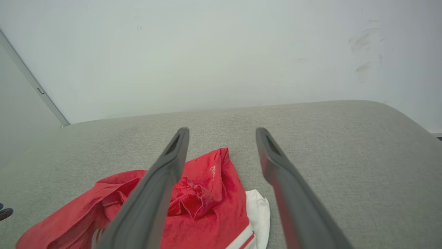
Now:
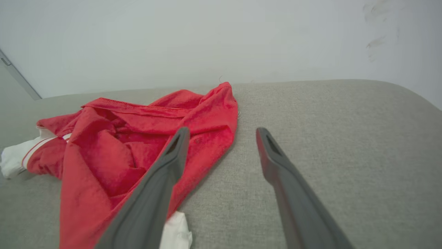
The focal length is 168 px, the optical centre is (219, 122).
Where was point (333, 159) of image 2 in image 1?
[329, 162]
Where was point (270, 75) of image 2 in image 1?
[274, 97]
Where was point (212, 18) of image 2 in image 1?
[225, 54]
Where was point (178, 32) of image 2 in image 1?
[196, 65]
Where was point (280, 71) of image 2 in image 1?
[283, 94]
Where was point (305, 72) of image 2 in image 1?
[305, 93]
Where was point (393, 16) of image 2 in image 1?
[375, 46]
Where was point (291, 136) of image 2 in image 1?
[297, 147]
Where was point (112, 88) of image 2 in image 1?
[136, 112]
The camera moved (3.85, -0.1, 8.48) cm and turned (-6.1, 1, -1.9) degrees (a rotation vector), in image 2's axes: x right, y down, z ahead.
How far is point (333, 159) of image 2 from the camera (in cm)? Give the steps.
Same point in image 1: (329, 162)
Lens distortion: small
Corrected for the turn = (329, 162) rotated by (6.1, -1, 1.9) degrees = (322, 147)
Parallax in y = 147 - 159 = -12 px
Pixels from centre = 147 - 122 = 25 px
Depth = (focal length * move down - pixels from centre * move ahead) / parallax = (168 * (-0.1) - 25 * 8.48) / (-12) = (-16.8 - 212) / (-12) = -228.8 / (-12) = 19.1 cm
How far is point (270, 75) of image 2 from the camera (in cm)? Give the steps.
Same point in image 1: (274, 97)
Lens distortion: small
Corrected for the turn = (274, 97) rotated by (6.1, -1, 1.9) degrees = (273, 80)
Parallax in y = 80 - 75 = 5 px, too small to triangulate
Estimated depth: about 56.4 cm
